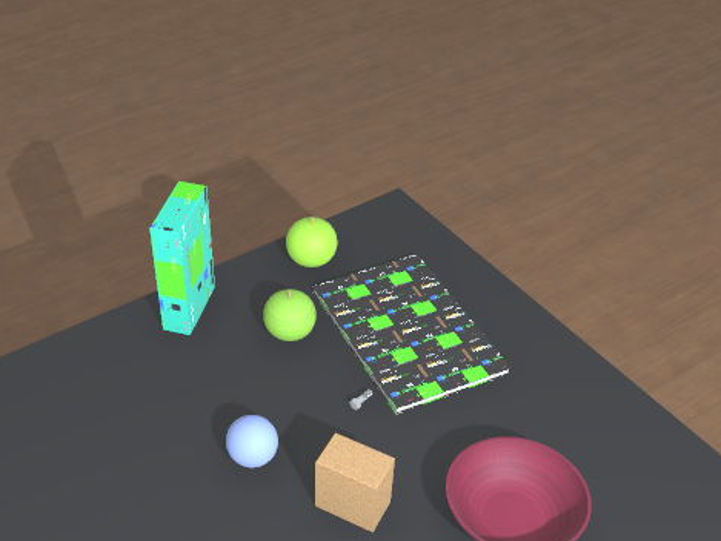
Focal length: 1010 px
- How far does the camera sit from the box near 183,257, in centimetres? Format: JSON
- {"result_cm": 116}
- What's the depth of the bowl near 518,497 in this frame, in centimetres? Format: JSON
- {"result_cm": 108}
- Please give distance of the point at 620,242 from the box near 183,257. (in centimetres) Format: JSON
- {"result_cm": 158}
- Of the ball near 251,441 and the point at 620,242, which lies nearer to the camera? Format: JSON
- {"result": "ball near 251,441"}
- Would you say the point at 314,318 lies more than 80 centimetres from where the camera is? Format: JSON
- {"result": true}
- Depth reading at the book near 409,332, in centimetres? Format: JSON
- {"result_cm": 125}
